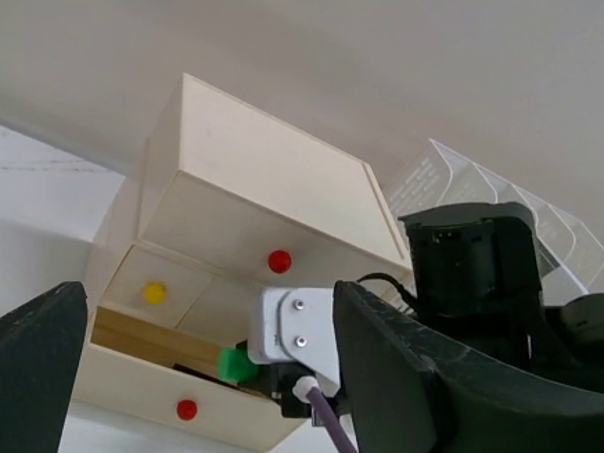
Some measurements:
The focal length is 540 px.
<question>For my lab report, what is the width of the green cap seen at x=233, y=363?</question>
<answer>3.2 cm</answer>
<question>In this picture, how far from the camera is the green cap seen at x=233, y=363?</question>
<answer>42.8 cm</answer>
